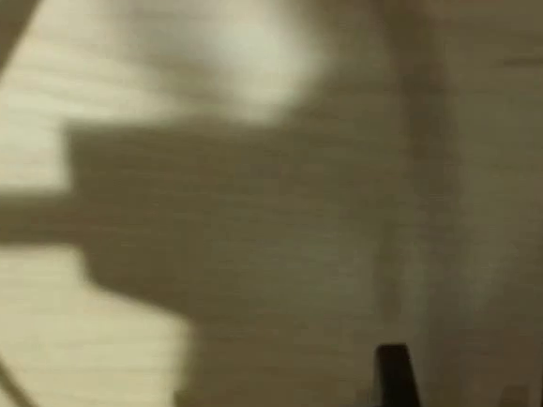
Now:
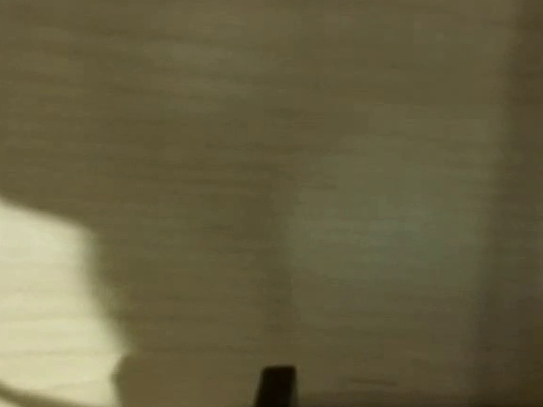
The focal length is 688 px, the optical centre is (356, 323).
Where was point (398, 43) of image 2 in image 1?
[482, 126]
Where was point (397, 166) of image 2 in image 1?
[475, 223]
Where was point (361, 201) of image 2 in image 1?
[443, 250]
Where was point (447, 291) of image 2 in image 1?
[510, 332]
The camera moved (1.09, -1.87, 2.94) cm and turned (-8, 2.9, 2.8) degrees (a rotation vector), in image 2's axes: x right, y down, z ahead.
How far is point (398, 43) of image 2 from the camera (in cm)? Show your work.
In image 1: (482, 126)
Lens distortion: small
Without the rotation = (482, 126) rotated by (8, -2.9, -2.8) degrees = (439, 14)
Shift in x = 439 - 398 = 41 px
Pixels from centre = 439 - 356 = 83 px
Depth = (focal length * move right - pixels from centre * move ahead) / shift = (688 * 1.09 - 83 * 2.94) / 41 = (749.92 - 244.02) / 41 = 505.9 / 41 = 12.3 cm
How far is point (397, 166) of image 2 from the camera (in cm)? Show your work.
In image 1: (475, 223)
Lens distortion: small
Without the rotation = (475, 223) rotated by (8, -2.9, -2.8) degrees = (435, 118)
Shift in y = 118 - 166 = -48 px
Pixels from centre = 118 - 323 = -205 px
Depth = (focal length * move down - pixels from centre * move ahead) / shift = (688 * (-1.87) - (-205) * 2.94) / (-48) = (-1286.56 - (-602.7)) / (-48) = -683.86 / (-48) = 14.2 cm
